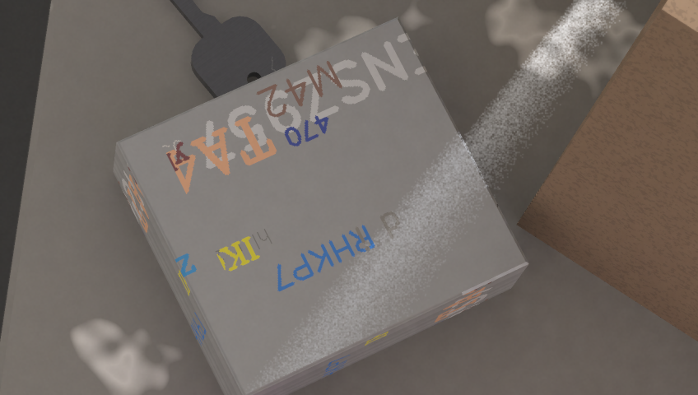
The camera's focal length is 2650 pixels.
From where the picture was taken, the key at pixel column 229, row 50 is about 71.4 cm away.
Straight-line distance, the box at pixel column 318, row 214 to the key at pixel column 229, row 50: 6.1 cm.
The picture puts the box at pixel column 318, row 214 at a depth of 67.9 cm.
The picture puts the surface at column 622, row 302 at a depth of 71.2 cm.
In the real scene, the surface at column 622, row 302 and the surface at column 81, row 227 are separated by 14.6 cm, point to point.
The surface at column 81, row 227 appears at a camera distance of 70.0 cm.
